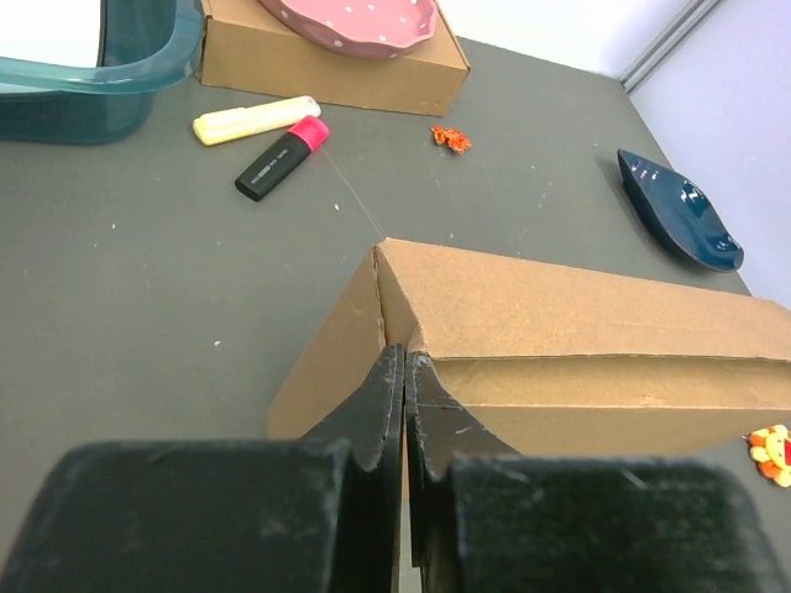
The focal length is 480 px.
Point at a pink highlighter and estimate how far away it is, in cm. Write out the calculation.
Location: (305, 135)
Edge pixels: (271, 146), (293, 169)
Span in pixels = √((293 − 271)² + (169 − 146)²) = 32 px
Real span ≈ 2.6 cm
Depth = focal length × real span ÷ span in pixels = 480 × 2.6 ÷ 32 = 39.0 cm
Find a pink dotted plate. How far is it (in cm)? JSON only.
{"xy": [377, 30], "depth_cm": 44.1}
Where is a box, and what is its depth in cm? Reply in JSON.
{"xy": [253, 54], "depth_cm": 40.4}
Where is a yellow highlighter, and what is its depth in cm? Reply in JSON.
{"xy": [231, 124], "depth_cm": 38.9}
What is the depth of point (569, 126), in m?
0.663
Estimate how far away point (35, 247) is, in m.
0.295
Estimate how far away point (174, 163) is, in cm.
36.5
